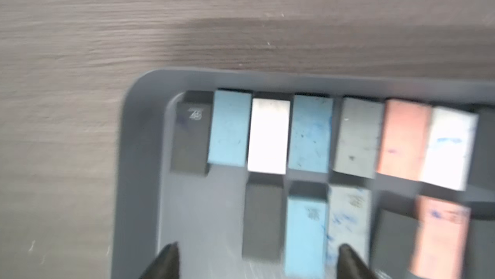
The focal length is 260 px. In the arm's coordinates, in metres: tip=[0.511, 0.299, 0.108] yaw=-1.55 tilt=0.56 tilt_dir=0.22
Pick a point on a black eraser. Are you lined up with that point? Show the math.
Black eraser: at (261, 219)
Going straight down, the gripper lands at: (279, 200)
Gap right in the picture ≈ -0.011 m
Gap up in the picture ≈ -0.012 m
Picture right, in the arm's axes = (cos(yaw), sin(yaw)) = (cos(-1.55), sin(-1.55)) = (0.021, -1.000)
Picture up, in the arm's axes = (-sin(yaw), cos(yaw)) = (1.000, 0.021)
Move = gap right * picture right + gap up * picture up = -0.011 * (0.021, -1.000) + (-0.012) * (1.000, 0.021) = (-0.012, 0.011) m
Goal = tip + move = (0.511, 0.299) + (-0.012, 0.011) = (0.499, 0.310) m
Length of the move = sqrt((-0.012)^2 + 0.011^2) = 0.016 m
Lined up (within 0.02 m)? 0.016 < 0.02, so yes
